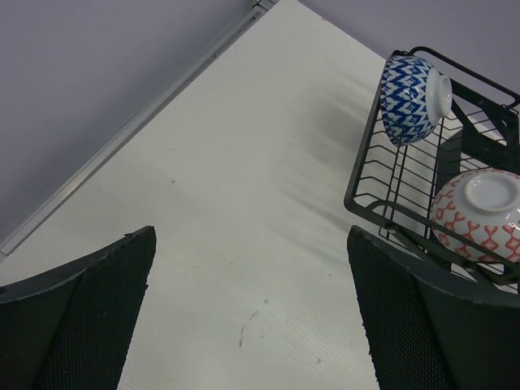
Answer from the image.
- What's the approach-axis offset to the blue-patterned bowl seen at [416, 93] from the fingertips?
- approx. 24.3 cm
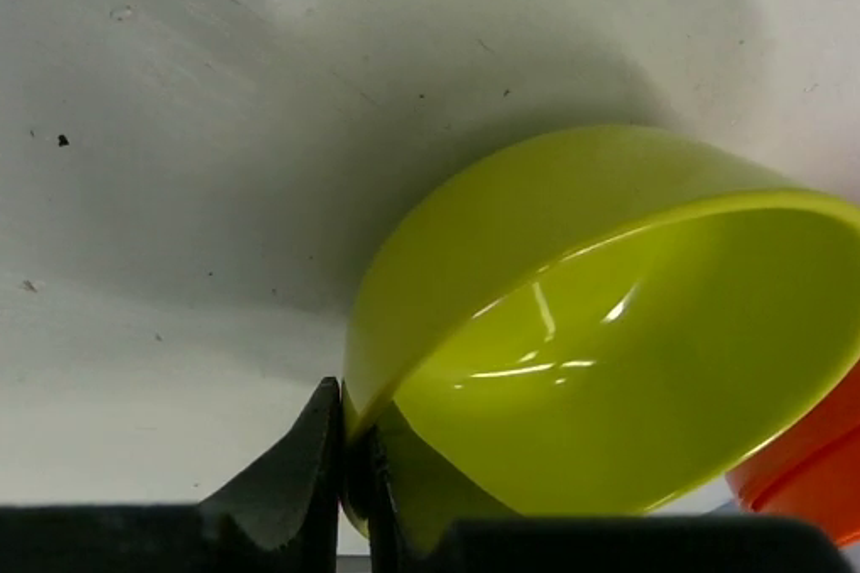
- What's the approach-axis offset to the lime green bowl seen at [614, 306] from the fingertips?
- approx. 3.3 cm
